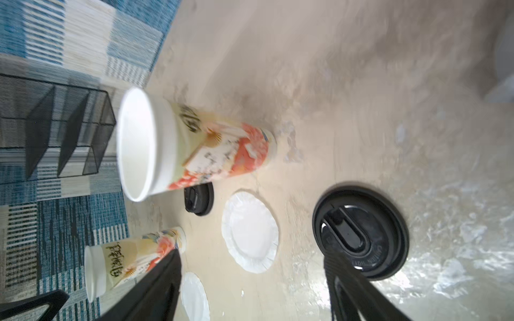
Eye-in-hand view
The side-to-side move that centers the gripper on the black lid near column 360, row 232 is 103 mm to the right.
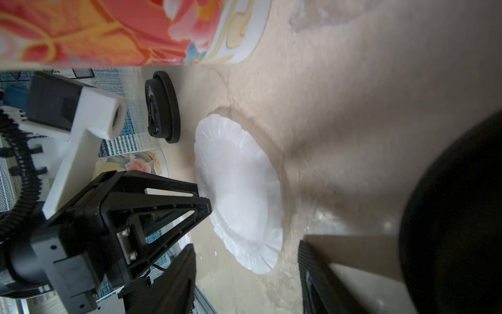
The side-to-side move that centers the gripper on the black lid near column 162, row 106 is 107 mm to the left.
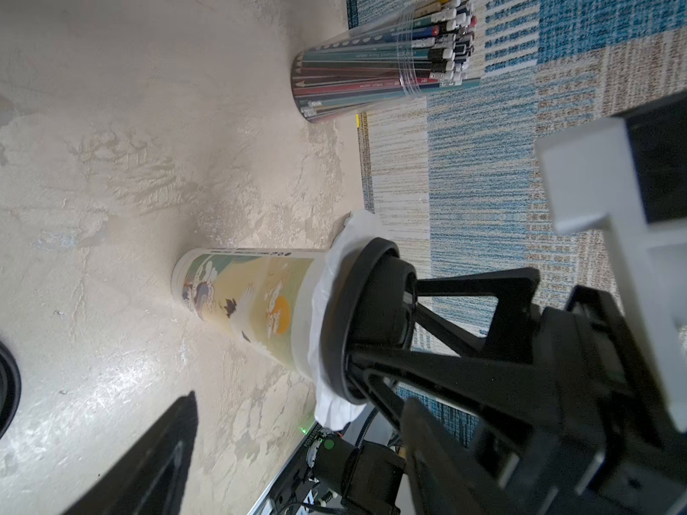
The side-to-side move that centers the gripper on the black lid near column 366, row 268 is 34 mm to the right.
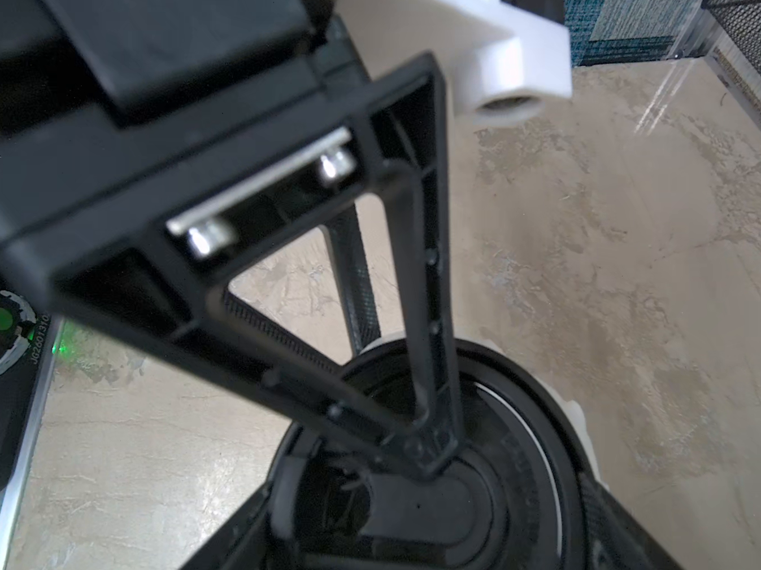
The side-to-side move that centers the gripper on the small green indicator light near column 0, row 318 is 299 mm to the left.
